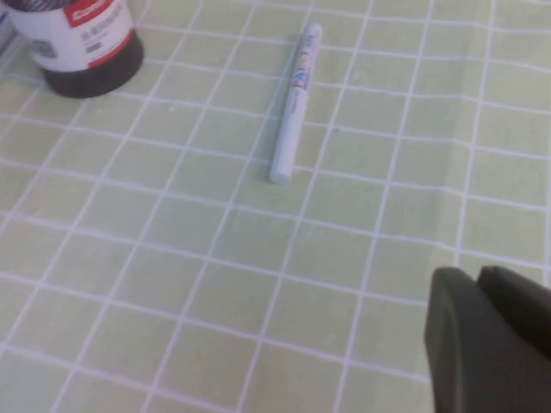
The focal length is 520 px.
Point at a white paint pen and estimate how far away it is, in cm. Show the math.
Position in the image: (292, 113)
Edge pixels: (286, 101), (306, 106)
Size in pixels = √((306 − 286)² + (106 − 101)²) = 21 px
Physical size ≈ 1.5 cm
Depth = focal length × physical size / size in pixels = 520 × 1.5 / 21 = 37.1 cm
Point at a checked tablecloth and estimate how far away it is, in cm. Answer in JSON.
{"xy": [173, 259], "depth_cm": 32.2}
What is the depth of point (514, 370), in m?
0.079
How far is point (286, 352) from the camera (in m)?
0.282
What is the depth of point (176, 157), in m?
0.368
